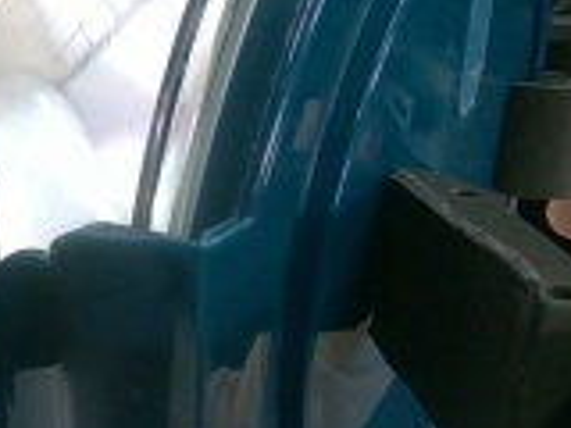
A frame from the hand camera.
Seen from the camera, point column 180, row 155 lies at a depth of 0.088m.
The nearer to the camera, of point column 26, row 219 and point column 297, row 80, is point column 297, row 80.
Measured point to point, point column 180, row 155 and point column 51, row 58 are 0.045m apart.
In the real scene, point column 26, row 219 and point column 415, row 372 are separated by 0.061m, point to point.
Of point column 415, row 372 and point column 37, row 33, the one with the larger depth is point column 37, row 33.
distance from point column 297, row 80 to point column 37, row 33 is roughly 0.060m
